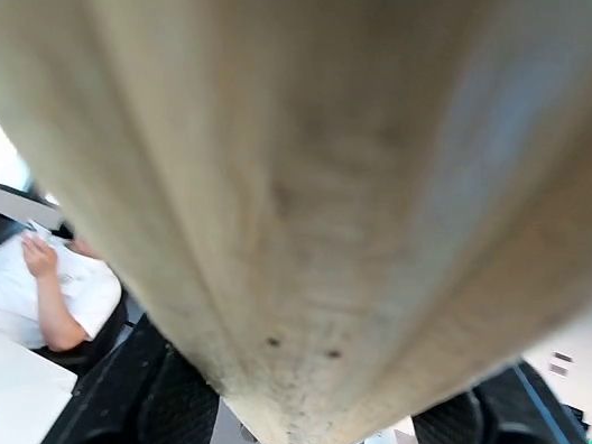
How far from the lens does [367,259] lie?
0.042 meters

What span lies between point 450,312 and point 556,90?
0.028 meters

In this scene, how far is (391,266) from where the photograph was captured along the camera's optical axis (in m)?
0.042

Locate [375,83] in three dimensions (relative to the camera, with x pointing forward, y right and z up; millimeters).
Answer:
(34, 8, 13)

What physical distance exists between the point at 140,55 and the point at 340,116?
0.066 ft

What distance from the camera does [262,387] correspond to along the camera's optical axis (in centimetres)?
6.7

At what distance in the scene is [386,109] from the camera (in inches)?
1.36

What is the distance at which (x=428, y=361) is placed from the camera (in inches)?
2.11

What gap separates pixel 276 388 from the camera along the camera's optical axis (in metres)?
0.066

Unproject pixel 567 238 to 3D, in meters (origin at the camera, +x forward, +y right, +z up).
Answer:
(0.039, 0.031, -0.002)

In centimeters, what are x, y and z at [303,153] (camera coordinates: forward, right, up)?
(3.7, 0.1, 0.7)

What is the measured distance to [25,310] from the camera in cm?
110.1

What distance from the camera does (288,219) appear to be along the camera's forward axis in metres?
0.040

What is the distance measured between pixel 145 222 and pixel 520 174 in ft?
0.144

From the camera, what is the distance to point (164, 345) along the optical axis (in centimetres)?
6.0
